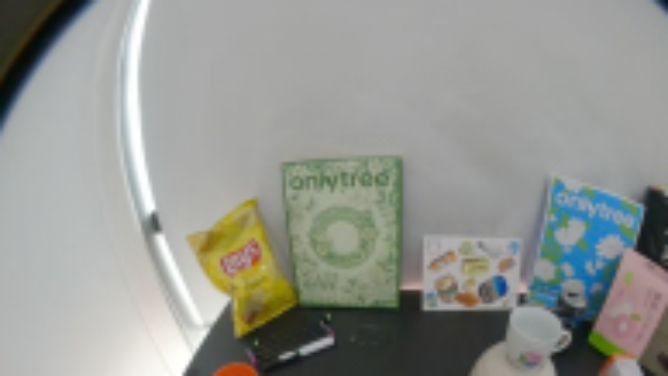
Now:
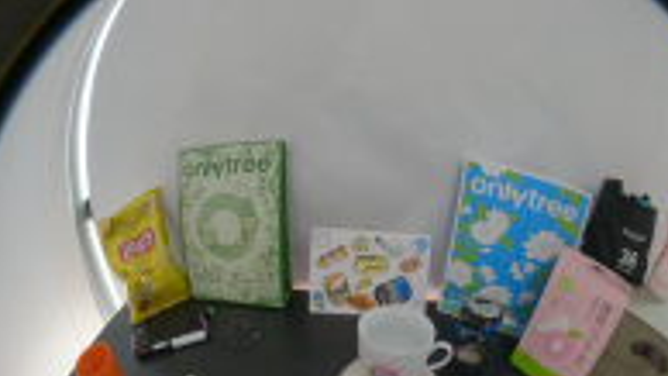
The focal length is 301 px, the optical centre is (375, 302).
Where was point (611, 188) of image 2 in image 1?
[655, 197]
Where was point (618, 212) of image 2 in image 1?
[661, 217]
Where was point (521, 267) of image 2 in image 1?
[593, 264]
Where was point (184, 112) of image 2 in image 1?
[281, 123]
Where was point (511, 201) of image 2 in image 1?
[587, 212]
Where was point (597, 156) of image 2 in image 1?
[642, 167]
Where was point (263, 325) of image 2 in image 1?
[385, 326]
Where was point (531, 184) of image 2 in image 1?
[602, 198]
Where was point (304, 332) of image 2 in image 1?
[423, 328]
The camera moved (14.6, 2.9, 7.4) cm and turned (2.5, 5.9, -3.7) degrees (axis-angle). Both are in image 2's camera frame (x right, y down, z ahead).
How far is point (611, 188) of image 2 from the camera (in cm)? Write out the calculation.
In image 1: (655, 197)
Lens distortion: too large to triangulate
Depth: about 35.8 cm
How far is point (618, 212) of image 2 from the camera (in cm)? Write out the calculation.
In image 1: (661, 217)
Lens distortion: too large to triangulate
Depth: about 35.8 cm
